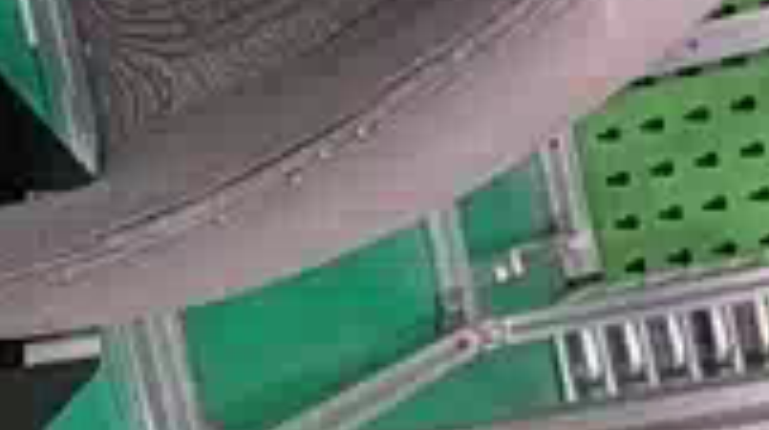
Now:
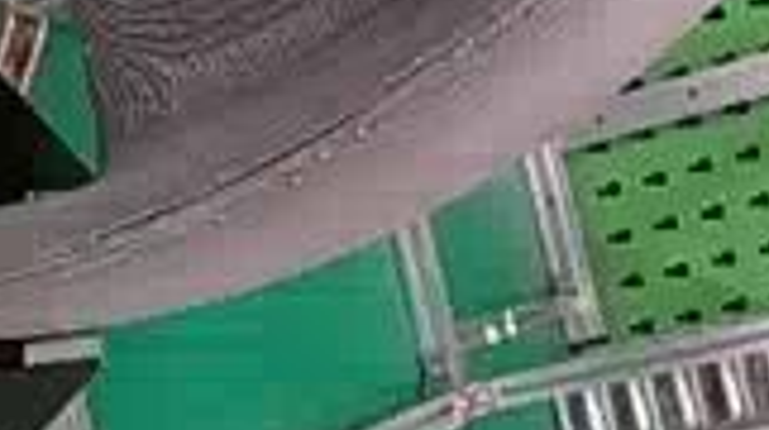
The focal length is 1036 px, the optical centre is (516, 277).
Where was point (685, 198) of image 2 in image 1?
[681, 144]
